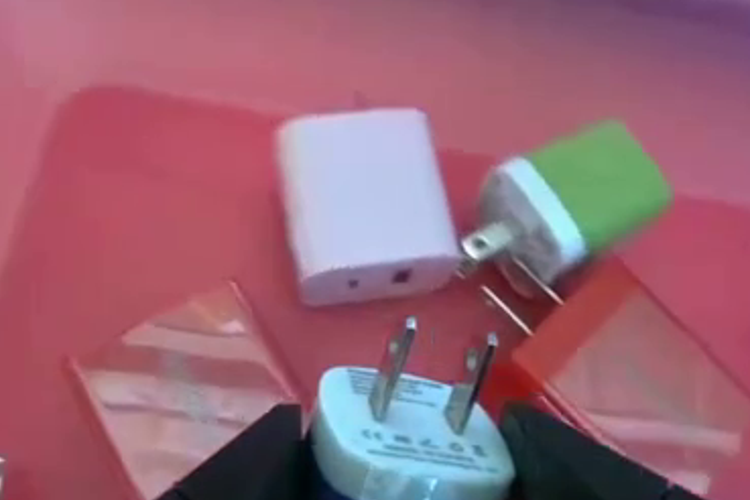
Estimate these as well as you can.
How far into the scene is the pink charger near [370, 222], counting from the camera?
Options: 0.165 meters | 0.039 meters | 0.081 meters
0.165 meters
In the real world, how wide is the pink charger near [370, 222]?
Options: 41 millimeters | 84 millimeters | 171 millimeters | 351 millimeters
41 millimeters
